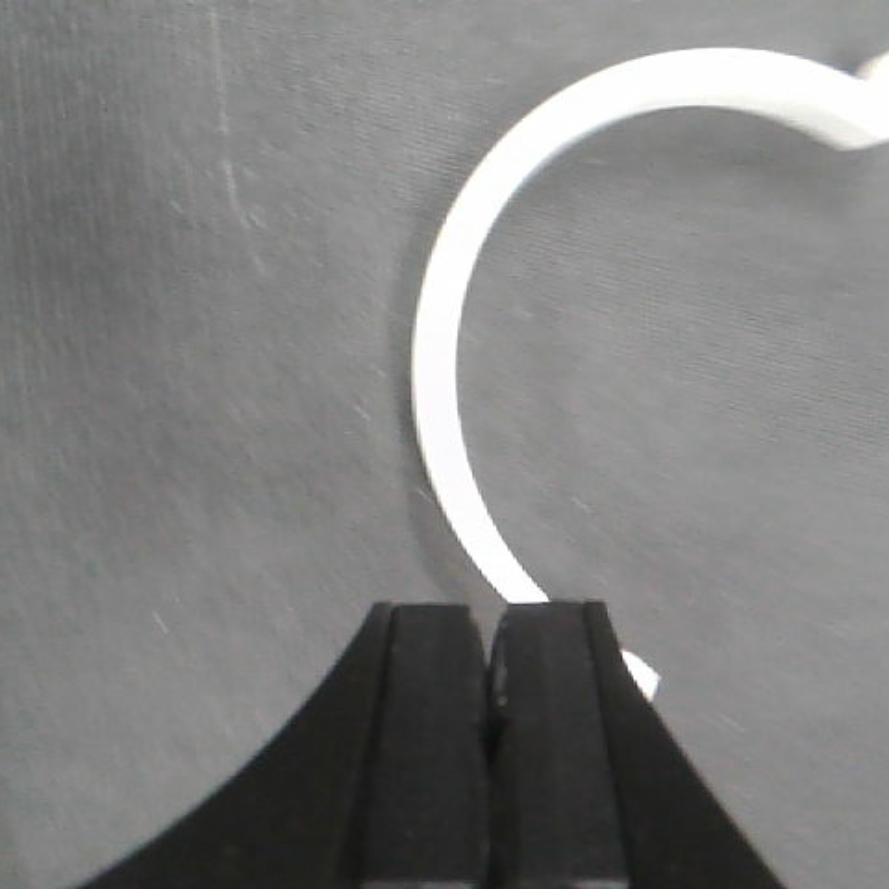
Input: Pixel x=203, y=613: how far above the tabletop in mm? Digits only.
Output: 0
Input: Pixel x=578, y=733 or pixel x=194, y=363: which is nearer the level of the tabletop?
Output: pixel x=194, y=363
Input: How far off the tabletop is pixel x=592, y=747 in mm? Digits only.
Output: 155
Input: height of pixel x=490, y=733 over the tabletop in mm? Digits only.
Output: 150
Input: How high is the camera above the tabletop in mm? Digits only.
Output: 235
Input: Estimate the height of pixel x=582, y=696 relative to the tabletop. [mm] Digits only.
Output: 149
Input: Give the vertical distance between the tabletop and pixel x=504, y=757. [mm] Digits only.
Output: 155
